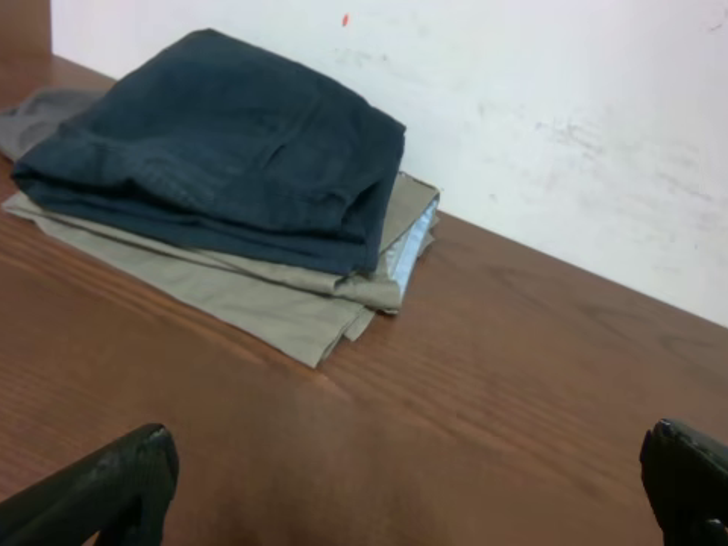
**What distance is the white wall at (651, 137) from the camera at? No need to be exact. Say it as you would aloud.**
Twenty inches

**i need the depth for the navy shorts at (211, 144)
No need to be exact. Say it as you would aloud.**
Seventeen inches

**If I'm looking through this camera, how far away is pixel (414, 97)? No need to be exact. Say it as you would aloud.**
Twenty-two inches

